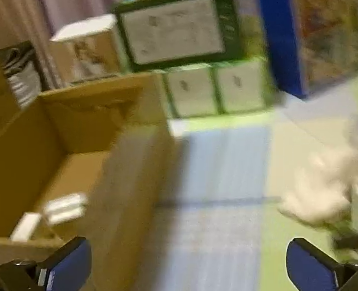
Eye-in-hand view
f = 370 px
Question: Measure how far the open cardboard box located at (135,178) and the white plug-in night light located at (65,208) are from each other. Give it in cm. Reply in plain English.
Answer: The open cardboard box located at (135,178) and the white plug-in night light located at (65,208) are 9.6 cm apart.

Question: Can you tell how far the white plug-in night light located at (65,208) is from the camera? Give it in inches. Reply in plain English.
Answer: The depth of the white plug-in night light located at (65,208) is 17.2 in.

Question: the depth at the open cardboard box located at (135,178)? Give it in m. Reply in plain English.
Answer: The open cardboard box located at (135,178) has a depth from the camera of 0.437 m.

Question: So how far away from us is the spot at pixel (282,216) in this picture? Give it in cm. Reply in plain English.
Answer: The spot at pixel (282,216) lies at roughly 42.8 cm from the camera.

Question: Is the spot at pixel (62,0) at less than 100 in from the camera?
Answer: Yes.

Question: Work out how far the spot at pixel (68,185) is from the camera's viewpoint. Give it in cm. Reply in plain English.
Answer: From the viewpoint of this photo, the spot at pixel (68,185) is 58.9 cm away.

